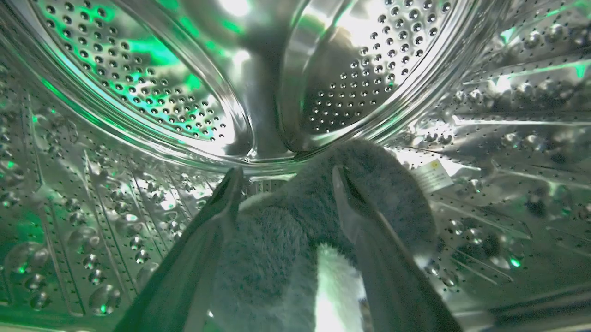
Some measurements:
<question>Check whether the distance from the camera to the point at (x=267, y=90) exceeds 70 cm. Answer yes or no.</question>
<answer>No</answer>
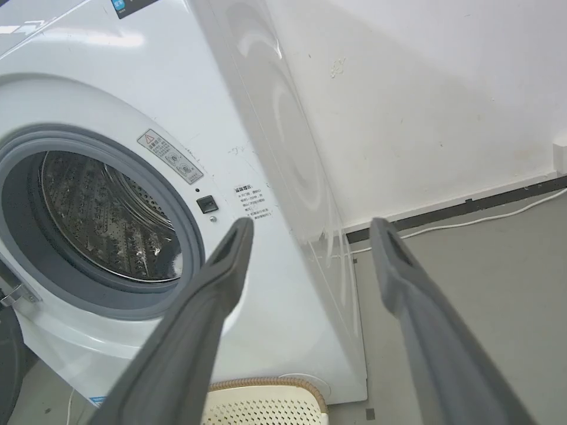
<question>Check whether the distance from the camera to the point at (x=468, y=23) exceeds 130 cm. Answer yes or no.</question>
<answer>No</answer>
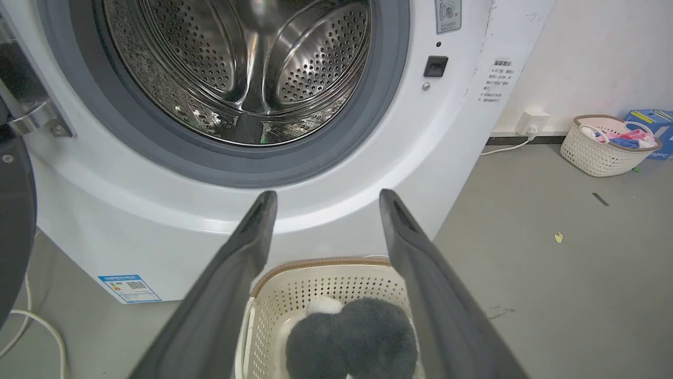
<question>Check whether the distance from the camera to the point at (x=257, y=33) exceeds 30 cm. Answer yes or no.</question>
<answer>Yes</answer>
